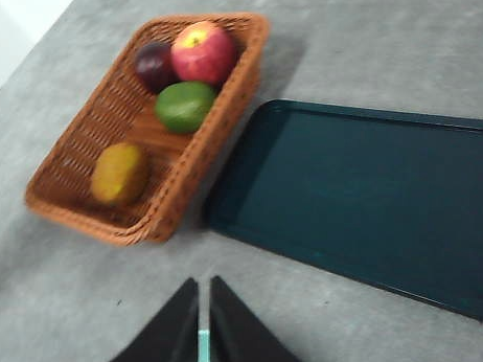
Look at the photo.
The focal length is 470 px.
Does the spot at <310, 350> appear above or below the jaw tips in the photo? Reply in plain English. In the photo, the spot at <310, 350> is below the jaw tips.
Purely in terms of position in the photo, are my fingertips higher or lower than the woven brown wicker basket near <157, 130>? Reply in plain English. The fingertips are lower in the photo.
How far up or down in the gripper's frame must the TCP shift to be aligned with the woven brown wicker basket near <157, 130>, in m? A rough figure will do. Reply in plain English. The TCP, moving up or down in gripper coordinates to center on the woven brown wicker basket near <157, 130>, needs to go 0.08 m down.
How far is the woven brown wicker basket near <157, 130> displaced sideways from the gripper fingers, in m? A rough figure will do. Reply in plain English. The arm's lateral step to align the jaws with the woven brown wicker basket near <157, 130> is 0.05 m left.
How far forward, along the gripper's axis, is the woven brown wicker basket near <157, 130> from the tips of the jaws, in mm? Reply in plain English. The axial distance from the jaws to the woven brown wicker basket near <157, 130> is 437 mm.
